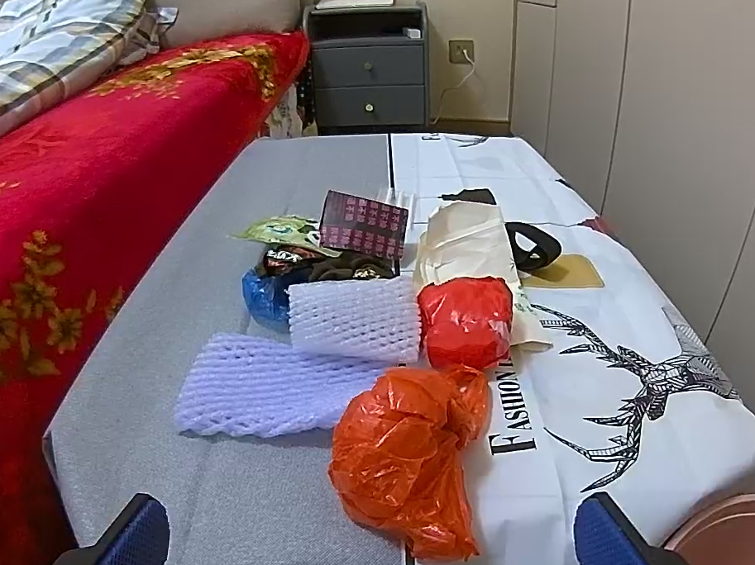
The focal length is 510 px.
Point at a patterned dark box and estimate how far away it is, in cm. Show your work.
Location: (365, 222)
Edges: (320, 216), (404, 238)
Apparent size = √((404 - 320)² + (238 - 216)²) = 87 px
Actual size ≈ 7.9 cm
Distance from the camera = focal length · actual size / apparent size = 510 · 7.9 / 87 = 46.3 cm
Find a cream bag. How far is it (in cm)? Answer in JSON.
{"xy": [469, 241], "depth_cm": 42.1}
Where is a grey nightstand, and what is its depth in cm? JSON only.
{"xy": [370, 64], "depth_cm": 124.0}
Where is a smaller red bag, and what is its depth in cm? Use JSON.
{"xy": [469, 321], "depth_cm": 33.8}
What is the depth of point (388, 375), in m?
0.251
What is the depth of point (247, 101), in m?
0.827
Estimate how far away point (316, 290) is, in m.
0.339
